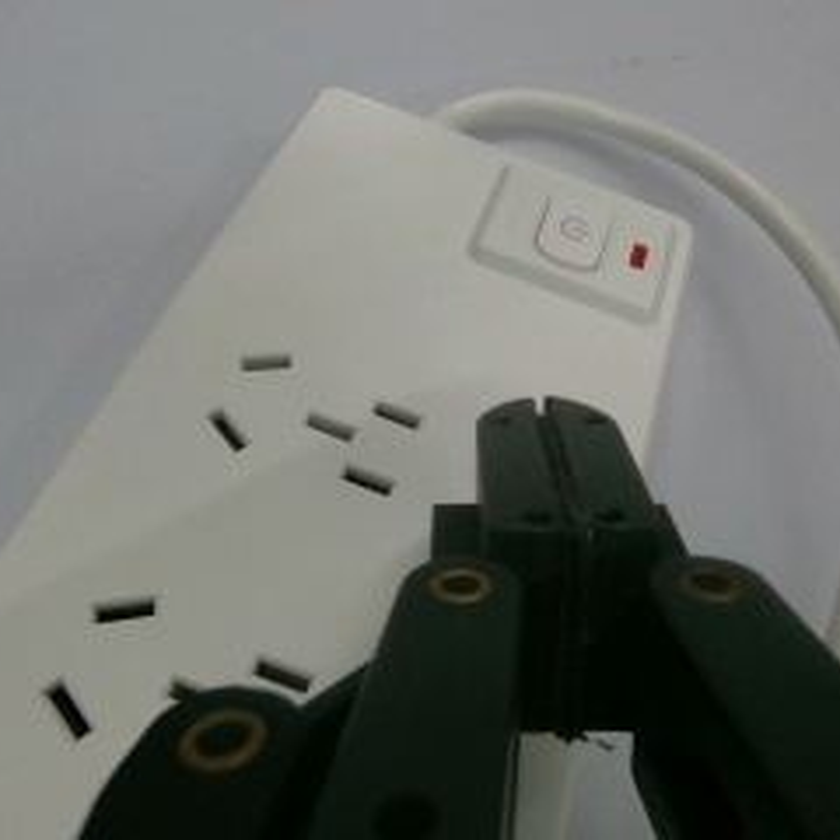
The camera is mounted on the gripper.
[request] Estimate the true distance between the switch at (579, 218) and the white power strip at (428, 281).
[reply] ~3.5 cm
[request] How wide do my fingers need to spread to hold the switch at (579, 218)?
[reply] ~1.2 cm
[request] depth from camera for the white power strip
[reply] ~13.9 cm
